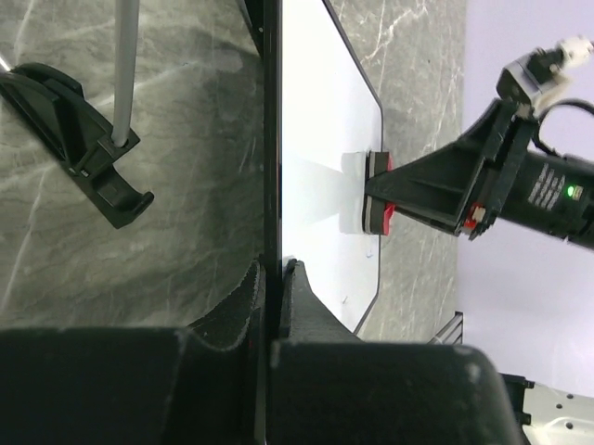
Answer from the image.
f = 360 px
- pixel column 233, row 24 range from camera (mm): 229
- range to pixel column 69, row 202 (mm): 158
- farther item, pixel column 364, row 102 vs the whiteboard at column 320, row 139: pixel column 364, row 102
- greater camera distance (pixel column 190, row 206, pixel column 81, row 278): pixel column 190, row 206
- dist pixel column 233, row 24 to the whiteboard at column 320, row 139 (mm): 108
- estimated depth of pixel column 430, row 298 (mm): 599
